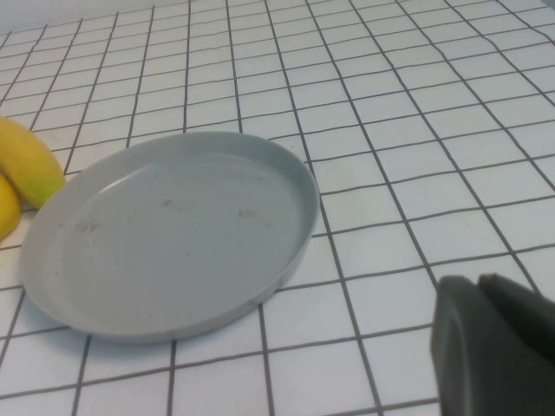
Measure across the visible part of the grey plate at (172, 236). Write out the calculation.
Physical span ≈ 18.5 cm
Edges: (25, 287), (316, 190)
Apparent span = sqrt((316 - 25)^2 + (287 - 190)^2) = 307 px
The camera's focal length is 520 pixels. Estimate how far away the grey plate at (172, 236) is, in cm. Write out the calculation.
Depth = focal length * physical span / apparent span = 520 * 18.5 / 307 = 31.3 cm
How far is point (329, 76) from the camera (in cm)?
49.1
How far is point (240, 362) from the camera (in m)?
0.269
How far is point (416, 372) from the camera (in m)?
0.252
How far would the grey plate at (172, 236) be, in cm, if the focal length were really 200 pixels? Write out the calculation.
Depth = focal length * physical span / apparent span = 200 * 18.5 / 307 = 12.1 cm
